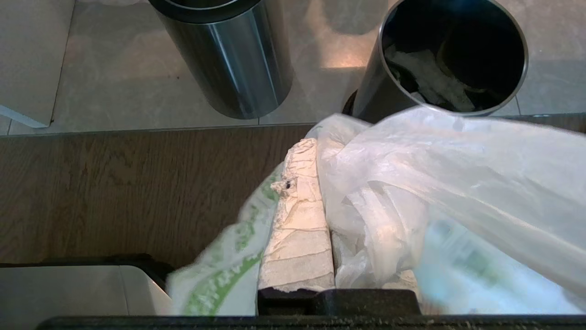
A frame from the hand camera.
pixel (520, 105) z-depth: 70.8 cm
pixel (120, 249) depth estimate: 65.3 cm
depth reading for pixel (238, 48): 48.4 cm
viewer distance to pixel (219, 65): 51.7 cm
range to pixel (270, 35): 51.3 cm
